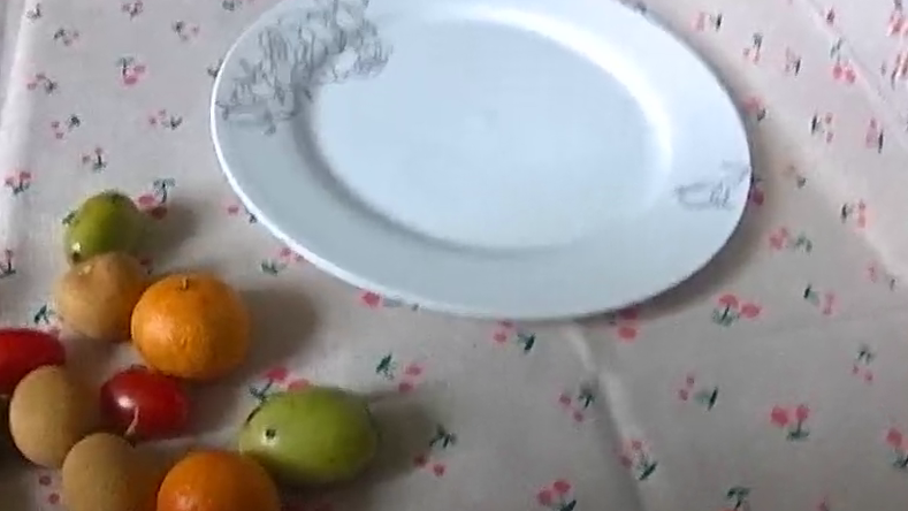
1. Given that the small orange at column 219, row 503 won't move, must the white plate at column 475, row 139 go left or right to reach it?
Left
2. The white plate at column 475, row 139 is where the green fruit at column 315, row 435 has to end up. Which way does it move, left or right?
Right
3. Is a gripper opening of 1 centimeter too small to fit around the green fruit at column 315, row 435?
Yes
